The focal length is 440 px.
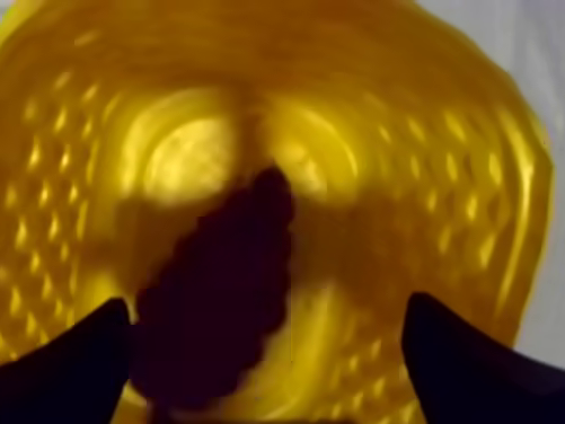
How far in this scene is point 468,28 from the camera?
21.1cm

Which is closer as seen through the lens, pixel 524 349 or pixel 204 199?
pixel 204 199

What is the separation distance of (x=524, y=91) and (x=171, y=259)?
21.0cm

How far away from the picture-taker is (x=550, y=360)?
24.3 cm

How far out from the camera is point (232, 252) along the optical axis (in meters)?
0.19

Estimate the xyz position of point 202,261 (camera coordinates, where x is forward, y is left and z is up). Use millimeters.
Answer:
(186, 34, -21)

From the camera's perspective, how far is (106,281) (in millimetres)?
175

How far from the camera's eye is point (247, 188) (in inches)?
7.50

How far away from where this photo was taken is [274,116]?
0.607ft

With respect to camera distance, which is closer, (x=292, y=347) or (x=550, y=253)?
(x=292, y=347)

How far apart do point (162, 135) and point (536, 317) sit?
0.781ft

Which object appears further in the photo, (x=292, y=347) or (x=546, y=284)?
(x=546, y=284)

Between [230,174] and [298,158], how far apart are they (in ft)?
0.10

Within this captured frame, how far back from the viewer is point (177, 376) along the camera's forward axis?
0.20m

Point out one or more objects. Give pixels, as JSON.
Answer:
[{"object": "perforated yellow basket", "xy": [458, 169]}]

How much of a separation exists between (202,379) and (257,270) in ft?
0.21

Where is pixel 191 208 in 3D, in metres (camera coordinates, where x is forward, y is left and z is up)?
(0.184, 0.039, 0.002)

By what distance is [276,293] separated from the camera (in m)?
0.20
